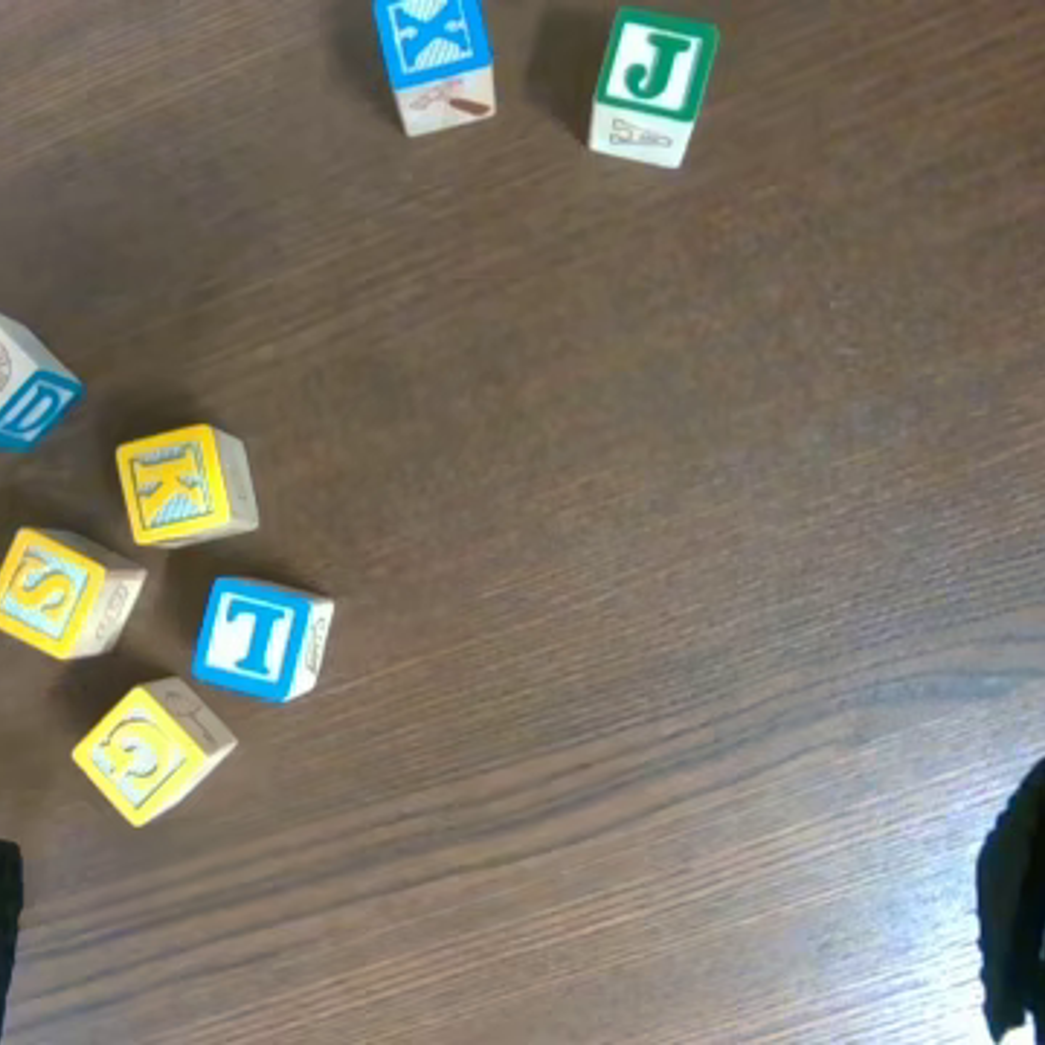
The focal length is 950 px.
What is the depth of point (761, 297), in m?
0.296
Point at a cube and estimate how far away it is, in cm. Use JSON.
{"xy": [158, 741], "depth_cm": 27.3}
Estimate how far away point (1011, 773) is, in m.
0.279
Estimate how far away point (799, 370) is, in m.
0.293
